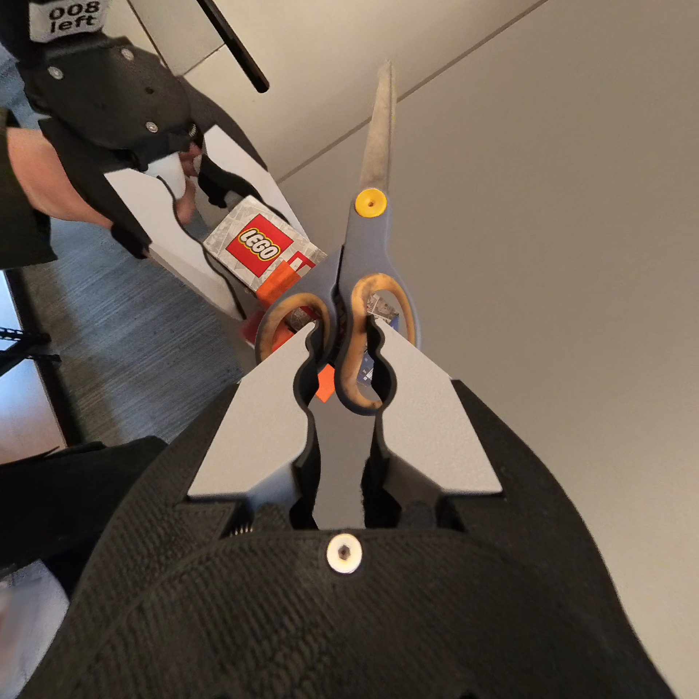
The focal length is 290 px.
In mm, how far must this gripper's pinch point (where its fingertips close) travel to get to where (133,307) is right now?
1464

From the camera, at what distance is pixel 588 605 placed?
47 millimetres

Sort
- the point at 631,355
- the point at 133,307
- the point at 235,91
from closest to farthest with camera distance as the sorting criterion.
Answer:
the point at 631,355
the point at 235,91
the point at 133,307

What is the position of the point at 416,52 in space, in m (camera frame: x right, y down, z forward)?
(0.087, -0.385, 0.381)

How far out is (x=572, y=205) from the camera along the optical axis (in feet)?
0.932

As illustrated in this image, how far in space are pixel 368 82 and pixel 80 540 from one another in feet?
2.045

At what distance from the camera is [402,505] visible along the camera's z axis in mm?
74

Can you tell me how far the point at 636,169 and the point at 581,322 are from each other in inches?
6.18

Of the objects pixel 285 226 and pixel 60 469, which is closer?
pixel 285 226

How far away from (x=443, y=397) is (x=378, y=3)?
578mm

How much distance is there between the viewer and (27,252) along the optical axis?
0.687 feet

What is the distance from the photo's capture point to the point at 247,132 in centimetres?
41.1

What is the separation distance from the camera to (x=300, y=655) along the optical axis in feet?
0.131

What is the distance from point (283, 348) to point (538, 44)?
0.442m

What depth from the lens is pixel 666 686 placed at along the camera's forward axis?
0.133 ft

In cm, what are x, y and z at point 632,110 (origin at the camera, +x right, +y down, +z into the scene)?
(27.6, -23.3, 28.6)

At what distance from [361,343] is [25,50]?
0.729 ft

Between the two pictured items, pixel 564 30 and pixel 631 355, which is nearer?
pixel 631 355

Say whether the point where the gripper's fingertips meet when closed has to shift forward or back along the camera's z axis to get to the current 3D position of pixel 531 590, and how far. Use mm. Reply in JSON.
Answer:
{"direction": "back", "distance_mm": 107}

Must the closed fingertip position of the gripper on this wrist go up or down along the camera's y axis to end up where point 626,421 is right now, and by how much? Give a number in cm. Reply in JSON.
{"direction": "down", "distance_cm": 7.5}

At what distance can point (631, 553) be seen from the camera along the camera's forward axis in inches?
9.42

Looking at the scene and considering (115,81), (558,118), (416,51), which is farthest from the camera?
(416,51)

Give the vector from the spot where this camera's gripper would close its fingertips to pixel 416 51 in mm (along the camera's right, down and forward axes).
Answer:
(88, -374, 228)

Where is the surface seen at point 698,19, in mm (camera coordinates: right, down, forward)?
(341, -322, 286)

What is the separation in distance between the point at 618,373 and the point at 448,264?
6.99 inches

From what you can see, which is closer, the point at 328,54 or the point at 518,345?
the point at 518,345

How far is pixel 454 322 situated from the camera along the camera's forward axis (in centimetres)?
28.9
